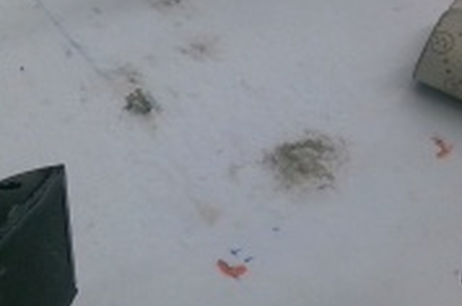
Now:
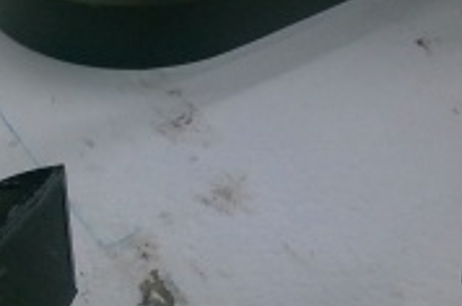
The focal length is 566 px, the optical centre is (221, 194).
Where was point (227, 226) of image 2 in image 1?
[199, 68]
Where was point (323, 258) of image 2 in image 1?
[272, 92]
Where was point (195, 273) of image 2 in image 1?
[171, 94]
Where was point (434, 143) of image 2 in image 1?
[376, 28]
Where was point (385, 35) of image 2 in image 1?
out of view
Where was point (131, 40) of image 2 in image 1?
out of view
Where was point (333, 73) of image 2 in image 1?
out of view
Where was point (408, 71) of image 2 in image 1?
out of view
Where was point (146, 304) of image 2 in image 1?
[131, 109]
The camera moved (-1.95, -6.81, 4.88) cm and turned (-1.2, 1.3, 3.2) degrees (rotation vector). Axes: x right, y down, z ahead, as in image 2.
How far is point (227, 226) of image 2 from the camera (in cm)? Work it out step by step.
In image 1: (199, 68)
Lens distortion: small
With the camera's turn undone = (199, 68) rotated by (1.2, -1.3, -3.2) degrees = (179, 57)
Parallax in y = 57 − 226 = -169 px
Pixels from centre = 57 − 194 = -137 px
Depth = (focal length × move down − pixels from centre × move ahead) / parallax = (566 × (-6.81) − (-137) × 4.88) / (-169) = (-3854.46 − (-668.56)) / (-169) = -3185.9 / (-169) = 18.9 cm
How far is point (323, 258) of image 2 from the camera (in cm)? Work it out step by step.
In image 1: (272, 92)
Lens distortion: small
With the camera's turn undone = (272, 92) rotated by (1.2, -1.3, -3.2) degrees = (253, 78)
Parallax in y = 78 − 258 = -180 px
Pixels from centre = 78 − 194 = -116 px
Depth = (focal length × move down − pixels from centre × move ahead) / parallax = (566 × (-6.81) − (-116) × 4.88) / (-180) = (-3854.46 − (-566.08)) / (-180) = -3288.38 / (-180) = 18.3 cm
